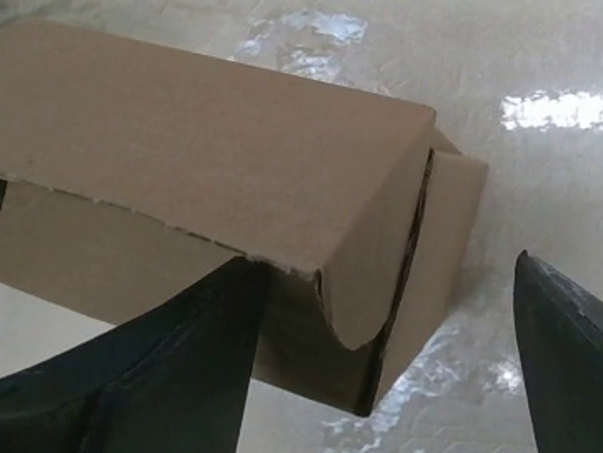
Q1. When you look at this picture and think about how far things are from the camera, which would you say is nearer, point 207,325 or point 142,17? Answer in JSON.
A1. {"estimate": "point 207,325"}

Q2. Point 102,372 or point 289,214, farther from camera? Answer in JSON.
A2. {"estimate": "point 289,214"}

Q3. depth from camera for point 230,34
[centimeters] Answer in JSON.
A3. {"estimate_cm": 26.1}

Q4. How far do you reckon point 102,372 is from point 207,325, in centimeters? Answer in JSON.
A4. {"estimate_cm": 2.9}

